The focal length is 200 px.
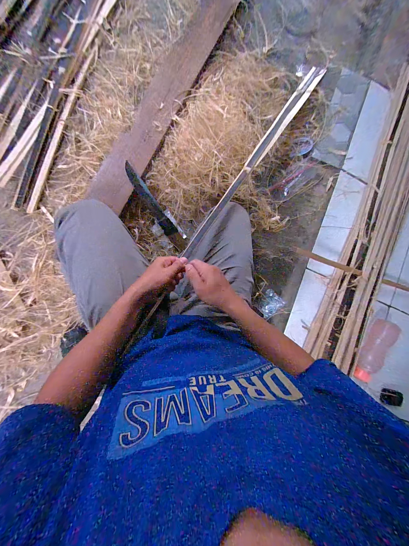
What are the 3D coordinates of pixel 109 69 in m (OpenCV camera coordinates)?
(-0.298, -0.638, 0.627)

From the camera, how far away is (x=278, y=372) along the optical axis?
31.0cm

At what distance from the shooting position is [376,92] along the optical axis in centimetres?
76.4

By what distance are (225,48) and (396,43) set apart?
2.314 ft

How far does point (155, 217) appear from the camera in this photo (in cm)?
64.6

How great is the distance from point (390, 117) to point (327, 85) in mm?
263

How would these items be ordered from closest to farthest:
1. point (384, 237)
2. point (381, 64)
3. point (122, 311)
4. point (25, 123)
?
1. point (122, 311)
2. point (25, 123)
3. point (384, 237)
4. point (381, 64)

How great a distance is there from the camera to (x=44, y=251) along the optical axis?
23.01 inches

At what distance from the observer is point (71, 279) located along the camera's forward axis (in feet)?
1.411

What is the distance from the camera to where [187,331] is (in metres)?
0.409

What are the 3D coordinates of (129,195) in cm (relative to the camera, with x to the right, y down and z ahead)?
(-21.9, -22.6, 58.0)

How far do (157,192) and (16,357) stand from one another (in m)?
0.637

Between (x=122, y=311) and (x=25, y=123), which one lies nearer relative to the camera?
(x=122, y=311)

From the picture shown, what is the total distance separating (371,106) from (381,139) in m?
0.135

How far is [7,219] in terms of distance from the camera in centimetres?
59.1

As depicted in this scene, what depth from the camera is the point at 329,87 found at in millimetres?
754

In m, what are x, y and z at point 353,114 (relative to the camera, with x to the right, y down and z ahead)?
(0.559, -0.595, 0.748)

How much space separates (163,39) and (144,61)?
3.92 inches

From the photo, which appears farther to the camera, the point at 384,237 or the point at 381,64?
the point at 381,64

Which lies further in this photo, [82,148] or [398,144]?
[398,144]

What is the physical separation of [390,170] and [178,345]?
0.959 m

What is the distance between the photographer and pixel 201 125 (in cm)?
58.6

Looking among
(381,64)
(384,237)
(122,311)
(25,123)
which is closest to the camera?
(122,311)
